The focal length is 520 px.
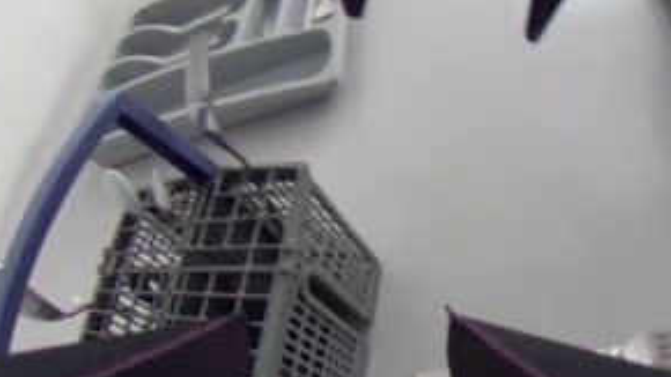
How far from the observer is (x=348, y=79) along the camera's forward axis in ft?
1.658

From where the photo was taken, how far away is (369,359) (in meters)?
0.338

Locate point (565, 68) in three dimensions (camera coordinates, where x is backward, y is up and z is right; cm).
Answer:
(-39.7, 10.1, 19.0)

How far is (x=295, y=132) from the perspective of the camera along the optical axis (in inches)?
19.47

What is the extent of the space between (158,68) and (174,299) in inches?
17.93

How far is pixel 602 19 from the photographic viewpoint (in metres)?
0.407

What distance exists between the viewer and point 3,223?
70.5 cm

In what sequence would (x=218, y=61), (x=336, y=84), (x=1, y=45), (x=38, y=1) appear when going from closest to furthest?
1. (x=336, y=84)
2. (x=218, y=61)
3. (x=1, y=45)
4. (x=38, y=1)

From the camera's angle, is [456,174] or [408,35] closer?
[456,174]

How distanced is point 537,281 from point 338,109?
0.822 feet

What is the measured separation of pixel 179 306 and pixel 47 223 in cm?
9.1

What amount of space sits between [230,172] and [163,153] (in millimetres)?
43

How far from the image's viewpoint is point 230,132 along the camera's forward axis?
54.2 cm

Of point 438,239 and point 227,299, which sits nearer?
point 227,299

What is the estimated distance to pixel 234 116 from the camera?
51.9cm

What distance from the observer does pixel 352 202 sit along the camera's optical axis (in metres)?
0.418

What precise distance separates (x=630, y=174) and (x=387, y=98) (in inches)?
8.84

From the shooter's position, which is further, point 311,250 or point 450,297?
point 450,297

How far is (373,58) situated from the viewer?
508 millimetres

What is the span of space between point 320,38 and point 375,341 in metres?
0.313

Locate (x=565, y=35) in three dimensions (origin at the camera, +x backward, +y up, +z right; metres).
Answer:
(-0.416, 0.135, 0.200)

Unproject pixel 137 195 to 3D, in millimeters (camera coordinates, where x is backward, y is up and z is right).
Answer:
(-350, -5, -139)

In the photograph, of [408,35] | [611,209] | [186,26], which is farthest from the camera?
[186,26]
